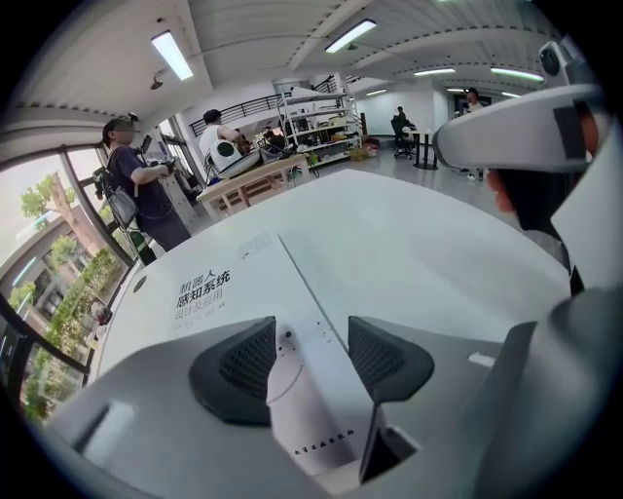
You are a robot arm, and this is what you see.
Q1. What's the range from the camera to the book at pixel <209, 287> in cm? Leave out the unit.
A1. 17.2

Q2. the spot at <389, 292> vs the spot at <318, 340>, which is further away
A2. spot at <389, 292>

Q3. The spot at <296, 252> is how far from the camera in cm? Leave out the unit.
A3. 19.7

